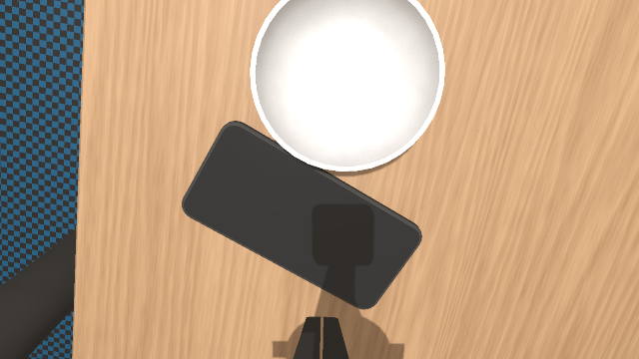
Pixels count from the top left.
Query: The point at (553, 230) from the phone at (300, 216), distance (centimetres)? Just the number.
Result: 18.1
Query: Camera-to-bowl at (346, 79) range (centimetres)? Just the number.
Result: 28.8
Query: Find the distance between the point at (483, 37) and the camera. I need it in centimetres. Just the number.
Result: 28.5
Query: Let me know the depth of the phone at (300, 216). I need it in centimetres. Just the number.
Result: 31.0
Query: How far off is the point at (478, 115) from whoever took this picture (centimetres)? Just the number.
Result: 29.9
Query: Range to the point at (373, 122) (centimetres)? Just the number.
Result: 29.4
